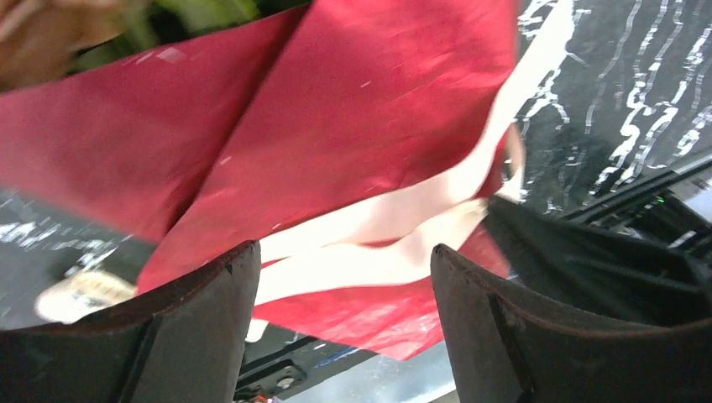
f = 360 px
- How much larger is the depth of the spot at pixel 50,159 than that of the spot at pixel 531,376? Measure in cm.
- Something like 5.9 cm.
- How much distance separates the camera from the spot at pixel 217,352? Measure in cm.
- 10.2 cm from the camera.
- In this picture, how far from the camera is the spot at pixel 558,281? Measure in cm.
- It's about 13.7 cm away.
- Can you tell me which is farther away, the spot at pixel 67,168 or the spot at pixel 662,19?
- Probably the spot at pixel 662,19.
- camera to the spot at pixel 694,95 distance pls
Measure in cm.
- Estimated at 34.6 cm.
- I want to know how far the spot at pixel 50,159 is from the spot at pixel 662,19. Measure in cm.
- The distance is about 37.6 cm.
